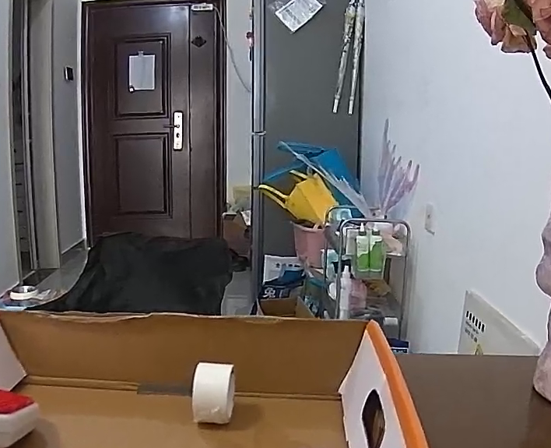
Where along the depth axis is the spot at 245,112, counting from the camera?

About 473.3 centimeters.

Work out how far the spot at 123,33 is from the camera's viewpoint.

About 457.3 centimeters.

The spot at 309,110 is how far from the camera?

About 303.8 centimeters.

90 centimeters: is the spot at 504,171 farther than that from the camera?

Yes.

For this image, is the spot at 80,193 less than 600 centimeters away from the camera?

Yes.

